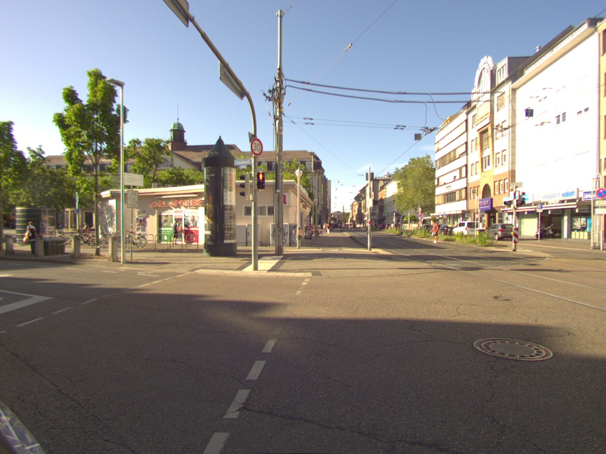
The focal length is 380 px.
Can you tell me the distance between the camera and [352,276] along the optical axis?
10.1 m

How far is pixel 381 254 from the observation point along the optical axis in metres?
16.7

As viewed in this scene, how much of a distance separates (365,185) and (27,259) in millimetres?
16711

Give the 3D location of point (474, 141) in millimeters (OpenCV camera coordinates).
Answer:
(24027, -11604, 52925)

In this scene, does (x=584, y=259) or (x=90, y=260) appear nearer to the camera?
(x=584, y=259)

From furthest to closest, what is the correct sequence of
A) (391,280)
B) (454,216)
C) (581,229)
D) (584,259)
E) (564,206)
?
(454,216)
(564,206)
(581,229)
(584,259)
(391,280)

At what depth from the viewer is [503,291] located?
7.62m

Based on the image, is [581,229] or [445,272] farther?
[581,229]

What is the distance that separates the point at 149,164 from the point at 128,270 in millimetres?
28350

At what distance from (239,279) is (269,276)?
109cm

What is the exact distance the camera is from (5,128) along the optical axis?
21896 millimetres

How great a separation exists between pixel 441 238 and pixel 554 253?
14603mm

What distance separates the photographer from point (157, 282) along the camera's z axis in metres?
9.43

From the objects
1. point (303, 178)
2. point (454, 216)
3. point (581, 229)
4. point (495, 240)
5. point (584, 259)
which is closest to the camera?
point (584, 259)

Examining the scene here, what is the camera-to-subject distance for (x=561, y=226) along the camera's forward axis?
33684 mm

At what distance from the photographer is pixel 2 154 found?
2123cm

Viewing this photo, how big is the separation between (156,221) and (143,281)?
20310 millimetres

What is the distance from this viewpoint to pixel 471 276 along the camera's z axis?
9488mm

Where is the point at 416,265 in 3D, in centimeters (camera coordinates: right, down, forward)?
(362, 120, 1209)

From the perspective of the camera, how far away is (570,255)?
15800 mm

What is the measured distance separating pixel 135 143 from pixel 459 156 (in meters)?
46.1

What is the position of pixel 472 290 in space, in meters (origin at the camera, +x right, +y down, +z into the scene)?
(3.42, 1.24, 7.63)

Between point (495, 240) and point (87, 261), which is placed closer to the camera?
point (87, 261)
